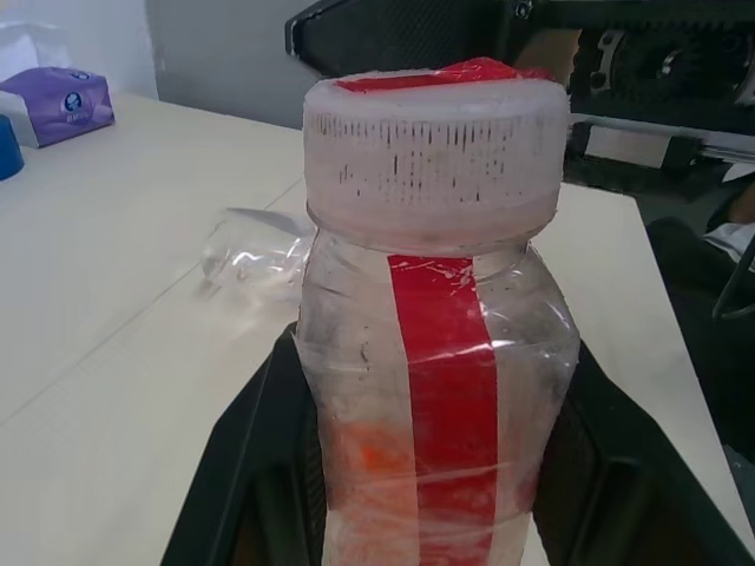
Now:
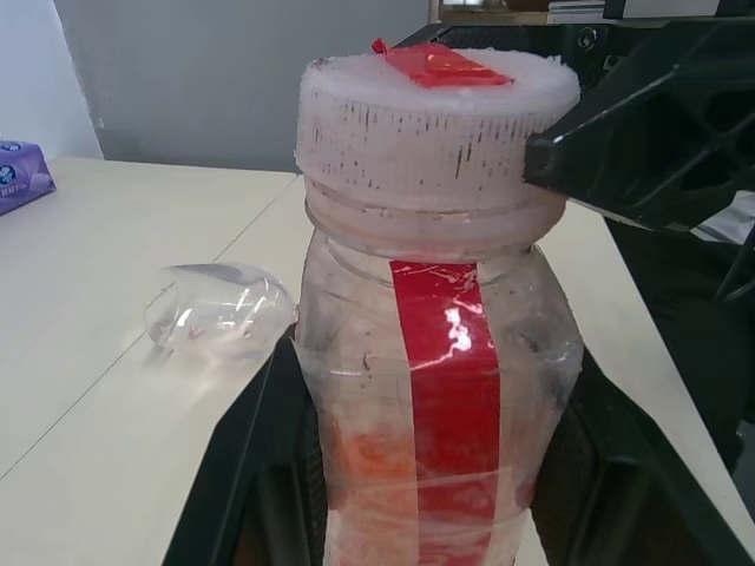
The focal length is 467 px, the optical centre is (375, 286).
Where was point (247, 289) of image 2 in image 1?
[298, 239]
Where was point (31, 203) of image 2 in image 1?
[91, 132]
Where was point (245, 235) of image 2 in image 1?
[293, 191]
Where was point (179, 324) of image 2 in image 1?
[233, 263]
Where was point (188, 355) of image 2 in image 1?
[232, 294]
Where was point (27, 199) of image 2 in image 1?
[88, 128]
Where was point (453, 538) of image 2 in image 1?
moved
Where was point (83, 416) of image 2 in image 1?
[133, 335]
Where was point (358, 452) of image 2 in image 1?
moved
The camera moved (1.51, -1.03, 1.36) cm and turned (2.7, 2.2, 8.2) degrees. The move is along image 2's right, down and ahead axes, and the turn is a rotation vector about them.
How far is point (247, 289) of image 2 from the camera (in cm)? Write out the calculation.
Same point in image 1: (298, 239)
Lens distortion: small
With the camera's turn undone = (298, 239) rotated by (-2.7, -2.2, -8.2) degrees = (275, 274)
Parallax in x = 275 - 247 = 28 px
Pixels from centre = 275 - 375 = -100 px
Depth = (focal length * move right - pixels from centre * move ahead) / parallax = (467 * 1.51 - (-100) * 1.36) / 28 = (705.17 - (-136)) / 28 = 841.17 / 28 = 30.0 cm
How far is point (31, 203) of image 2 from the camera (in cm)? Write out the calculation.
Same point in image 1: (91, 132)
Lens distortion: small
With the camera's turn undone = (91, 132) rotated by (-2.7, -2.2, -8.2) degrees = (52, 196)
Parallax in x = 52 - 31 = 21 px
Pixels from centre = 52 - 375 = -323 px
Depth = (focal length * move right - pixels from centre * move ahead) / parallax = (467 * 1.51 - (-323) * 1.36) / 21 = (705.17 - (-439.28)) / 21 = 1144.45 / 21 = 54.5 cm
